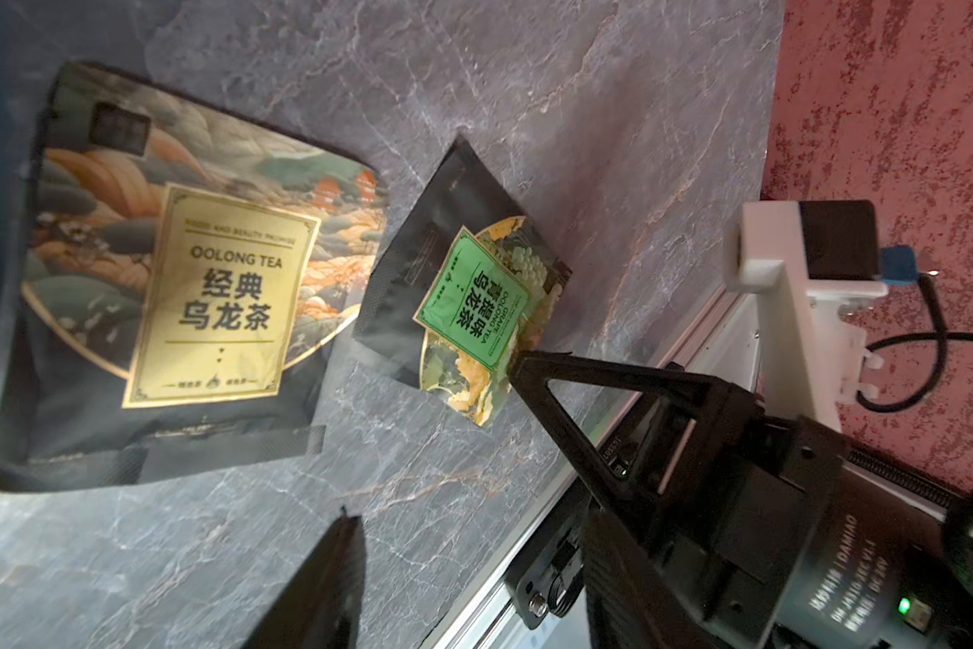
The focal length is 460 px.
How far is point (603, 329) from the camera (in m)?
0.276
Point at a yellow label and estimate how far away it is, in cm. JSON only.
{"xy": [230, 245], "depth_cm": 11.7}
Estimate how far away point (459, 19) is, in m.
0.148
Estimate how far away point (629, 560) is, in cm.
7.9
